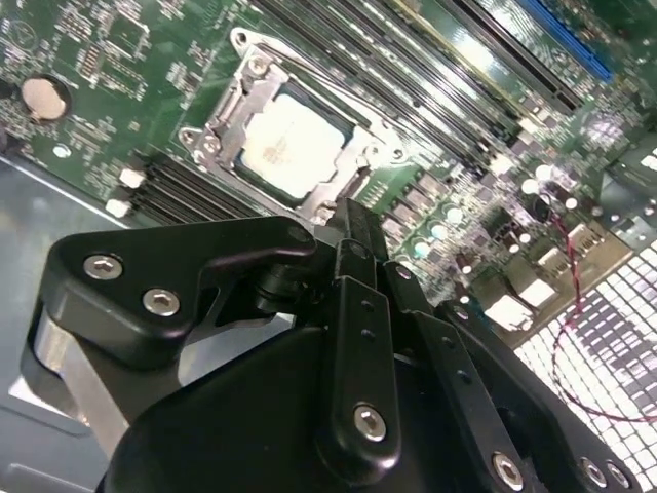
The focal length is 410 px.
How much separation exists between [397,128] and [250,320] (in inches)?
5.53

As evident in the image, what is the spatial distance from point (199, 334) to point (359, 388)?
0.044 metres

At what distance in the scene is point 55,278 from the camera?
0.066 meters

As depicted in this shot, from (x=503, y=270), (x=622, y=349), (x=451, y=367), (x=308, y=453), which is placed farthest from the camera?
(x=503, y=270)

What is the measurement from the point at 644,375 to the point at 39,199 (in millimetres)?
309

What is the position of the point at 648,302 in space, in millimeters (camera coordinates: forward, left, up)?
(185, -148, -27)

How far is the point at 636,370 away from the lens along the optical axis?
0.186 m

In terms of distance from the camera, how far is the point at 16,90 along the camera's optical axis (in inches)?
8.02

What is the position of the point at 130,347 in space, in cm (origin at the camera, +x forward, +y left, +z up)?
(6.6, 3.2, -1.7)

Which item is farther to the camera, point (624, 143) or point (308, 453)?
point (624, 143)

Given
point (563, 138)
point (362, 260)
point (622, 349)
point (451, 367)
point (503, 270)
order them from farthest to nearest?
point (503, 270), point (563, 138), point (622, 349), point (362, 260), point (451, 367)

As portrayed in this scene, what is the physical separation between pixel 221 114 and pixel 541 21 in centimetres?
15.5

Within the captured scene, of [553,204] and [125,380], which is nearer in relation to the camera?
[125,380]

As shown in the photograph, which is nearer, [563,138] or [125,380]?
[125,380]

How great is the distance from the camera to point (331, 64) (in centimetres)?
19.3

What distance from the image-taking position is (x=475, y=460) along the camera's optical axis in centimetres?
6.5

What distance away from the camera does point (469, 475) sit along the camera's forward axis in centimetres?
6.4

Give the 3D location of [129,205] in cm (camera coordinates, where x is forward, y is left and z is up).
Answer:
(22.0, 10.7, 2.1)

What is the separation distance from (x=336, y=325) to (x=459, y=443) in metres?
0.031

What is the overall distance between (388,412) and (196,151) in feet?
0.600

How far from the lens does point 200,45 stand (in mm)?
192

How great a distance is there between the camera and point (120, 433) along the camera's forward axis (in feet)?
0.203

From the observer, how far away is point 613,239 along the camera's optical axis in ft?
0.699
